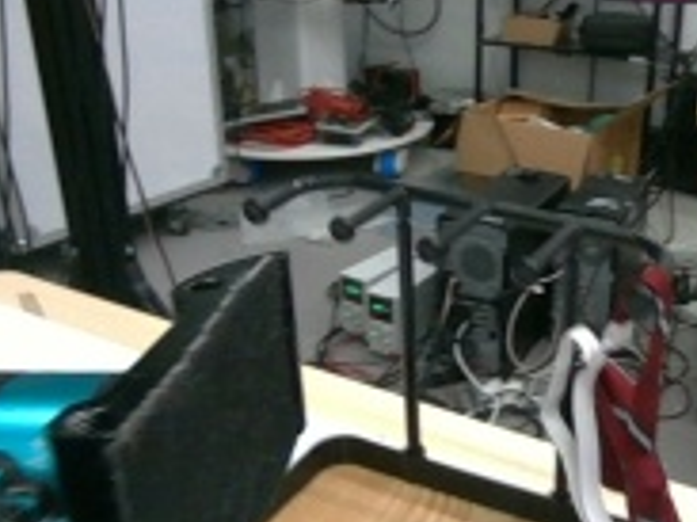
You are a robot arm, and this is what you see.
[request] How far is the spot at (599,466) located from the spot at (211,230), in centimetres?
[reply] Estimated: 235.3 cm.
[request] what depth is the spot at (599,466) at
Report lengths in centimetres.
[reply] Estimated at 35.7 cm.
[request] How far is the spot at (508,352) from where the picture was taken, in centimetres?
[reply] I'd say 172.2 cm.
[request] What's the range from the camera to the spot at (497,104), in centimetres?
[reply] The depth is 285.6 cm.
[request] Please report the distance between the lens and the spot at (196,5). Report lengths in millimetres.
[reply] Close to 2525 mm.
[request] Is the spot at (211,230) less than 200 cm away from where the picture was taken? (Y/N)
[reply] N
